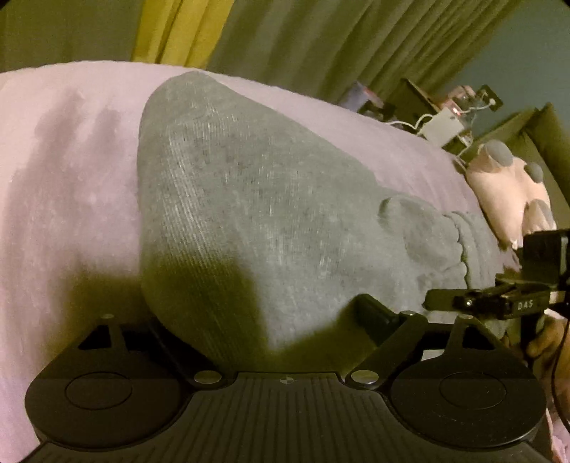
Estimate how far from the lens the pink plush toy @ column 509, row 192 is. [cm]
About 54.5 cm from the camera.
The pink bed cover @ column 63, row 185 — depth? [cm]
14.3 cm.
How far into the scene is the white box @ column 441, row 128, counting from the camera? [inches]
The white box @ column 441, row 128 sits about 44.7 in away.
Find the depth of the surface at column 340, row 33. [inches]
Its depth is about 38.3 in.
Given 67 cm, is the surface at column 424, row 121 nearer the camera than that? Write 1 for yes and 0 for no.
0
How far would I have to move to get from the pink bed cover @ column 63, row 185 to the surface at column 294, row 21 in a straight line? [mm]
About 1133 mm, straight-line.
